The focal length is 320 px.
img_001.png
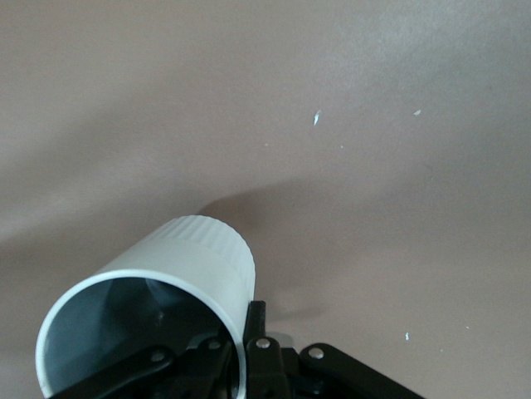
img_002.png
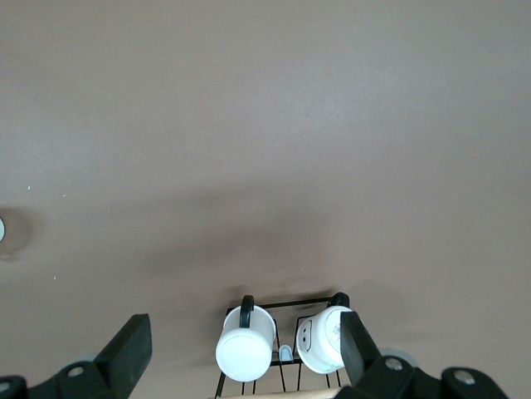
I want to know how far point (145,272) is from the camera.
0.630 metres.

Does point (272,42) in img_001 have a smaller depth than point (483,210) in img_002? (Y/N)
Y.

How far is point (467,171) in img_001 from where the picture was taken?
0.219 metres.

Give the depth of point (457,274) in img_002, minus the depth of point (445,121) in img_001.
0.392 metres.

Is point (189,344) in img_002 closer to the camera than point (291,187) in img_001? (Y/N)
N.

